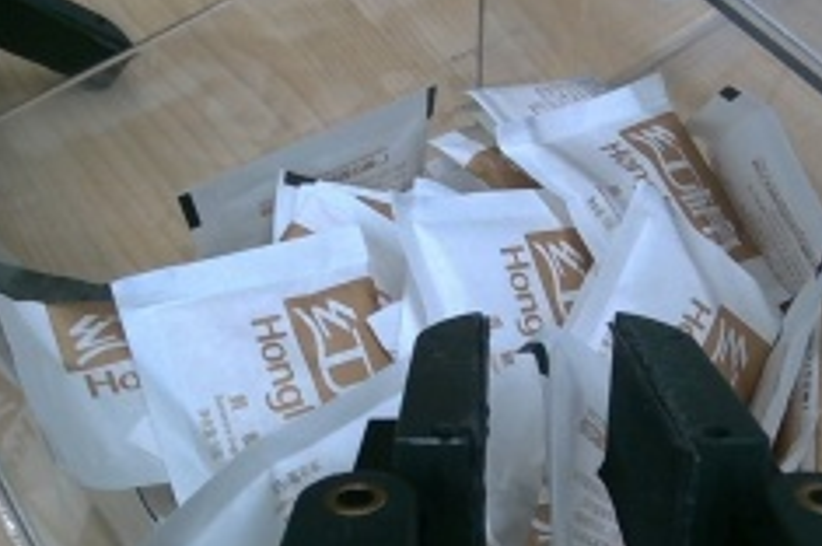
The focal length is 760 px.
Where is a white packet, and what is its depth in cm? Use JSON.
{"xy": [246, 320], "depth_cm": 14.8}
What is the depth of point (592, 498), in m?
0.132
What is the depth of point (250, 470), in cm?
12.3
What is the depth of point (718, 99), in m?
0.162
